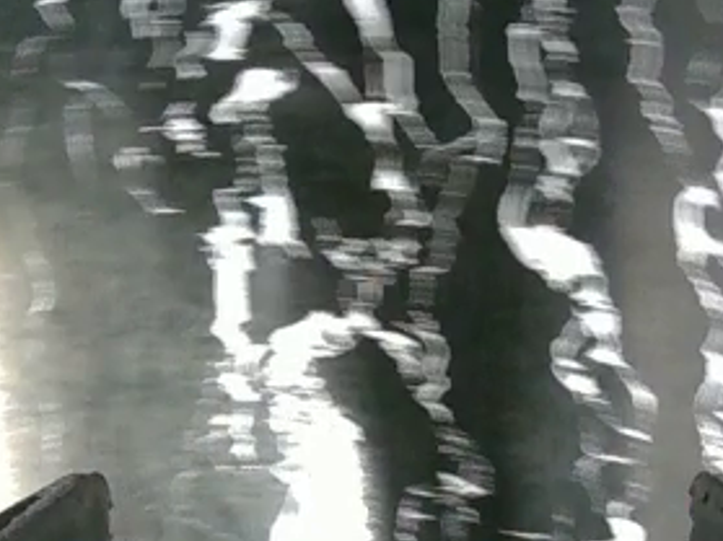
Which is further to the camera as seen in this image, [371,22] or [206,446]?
[206,446]

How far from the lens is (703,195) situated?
1.034 ft

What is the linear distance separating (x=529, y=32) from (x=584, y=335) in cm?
9.5

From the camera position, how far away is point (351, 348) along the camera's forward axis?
1.059ft

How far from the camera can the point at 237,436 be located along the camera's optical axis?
32.7 cm

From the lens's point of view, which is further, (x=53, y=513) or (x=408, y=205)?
(x=408, y=205)

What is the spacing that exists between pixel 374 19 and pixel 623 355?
0.13 metres

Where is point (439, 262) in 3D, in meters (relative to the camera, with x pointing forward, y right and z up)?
(0.318, 0.024, 0.002)

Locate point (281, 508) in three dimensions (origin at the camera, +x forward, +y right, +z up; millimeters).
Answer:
(331, -26, -79)

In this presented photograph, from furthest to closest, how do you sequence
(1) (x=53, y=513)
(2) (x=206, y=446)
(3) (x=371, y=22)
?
(2) (x=206, y=446) → (3) (x=371, y=22) → (1) (x=53, y=513)

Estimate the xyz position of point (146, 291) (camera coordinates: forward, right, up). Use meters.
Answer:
(0.320, -0.067, -0.007)

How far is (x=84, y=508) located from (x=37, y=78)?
20.1cm

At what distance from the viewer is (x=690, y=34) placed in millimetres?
308

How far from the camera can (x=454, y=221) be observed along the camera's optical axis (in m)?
0.32

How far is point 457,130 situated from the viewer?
31.2 cm

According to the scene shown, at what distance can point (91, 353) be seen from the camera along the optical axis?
32.3cm

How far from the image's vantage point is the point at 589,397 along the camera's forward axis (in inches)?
12.80

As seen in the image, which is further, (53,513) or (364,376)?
(364,376)

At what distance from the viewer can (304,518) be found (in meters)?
0.33

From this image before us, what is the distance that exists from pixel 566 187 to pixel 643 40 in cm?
4.9

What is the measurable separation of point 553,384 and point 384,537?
76 mm

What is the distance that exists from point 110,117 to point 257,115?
4.4cm

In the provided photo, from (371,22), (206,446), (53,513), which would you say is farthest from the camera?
(206,446)
